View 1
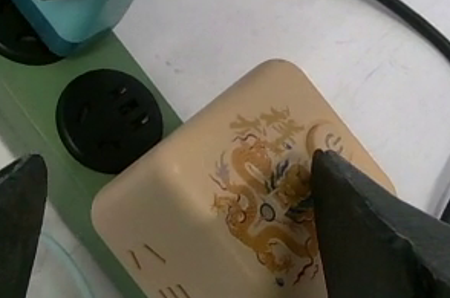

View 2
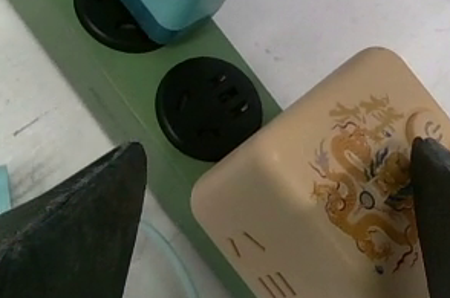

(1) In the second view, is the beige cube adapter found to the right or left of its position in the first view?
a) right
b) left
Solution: a)
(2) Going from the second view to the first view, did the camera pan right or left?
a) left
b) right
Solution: b)
